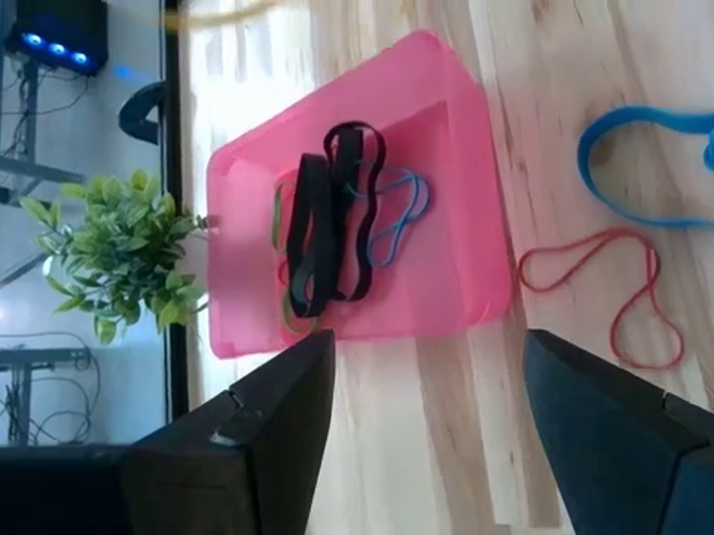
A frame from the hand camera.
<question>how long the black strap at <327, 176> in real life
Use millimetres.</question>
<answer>The true length of the black strap at <327, 176>, not its pixel size, is 151mm.</answer>
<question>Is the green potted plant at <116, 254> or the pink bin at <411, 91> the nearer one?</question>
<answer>Depth-wise, of the green potted plant at <116, 254> and the pink bin at <411, 91>, the nearer is the pink bin.</answer>
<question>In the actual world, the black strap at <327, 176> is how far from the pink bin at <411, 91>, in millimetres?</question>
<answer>Going straight from the black strap at <327, 176> to the pink bin at <411, 91> covers 95mm.</answer>
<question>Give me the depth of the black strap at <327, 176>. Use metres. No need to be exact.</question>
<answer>The black strap at <327, 176> sits 0.39m from the camera.</answer>
